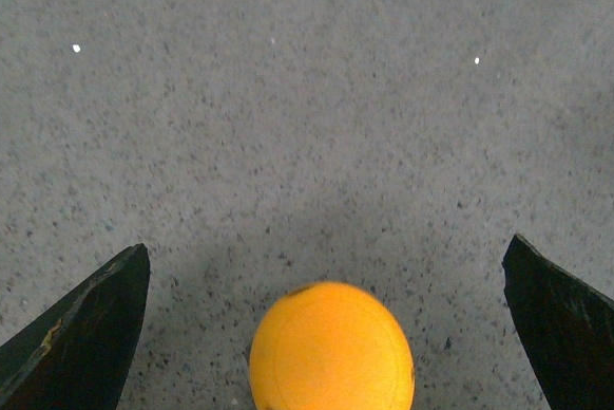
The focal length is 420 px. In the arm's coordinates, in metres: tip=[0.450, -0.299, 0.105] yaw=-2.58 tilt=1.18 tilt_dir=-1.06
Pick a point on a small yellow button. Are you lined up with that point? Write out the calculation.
Small yellow button: at (331, 347)
Spot straight below the gripper: (273, 342)
Error right in the image ≈ 0.003 m
Error up in the image ≈ -0.021 m
Image right, in the arm's axes = (cos(yaw), sin(yaw)) = (cos(-2.58), sin(-2.58)) = (-0.846, -0.533)
Image up, in the arm's axes = (-sin(yaw), cos(yaw)) = (0.533, -0.846)
Move = error right × image right + error up × image up = 0.003 × (-0.846, -0.533) + (-0.021) × (0.533, -0.846) = (-0.014, 0.016) m
New position = tip + move = (0.450, -0.299) + (-0.014, 0.016) = (0.436, -0.283) m
Distance to move = √((-0.014)² + 0.016²) = 0.021 m
Lined up (within 0.02 m)? 0.021 ≥ 0.02, so no
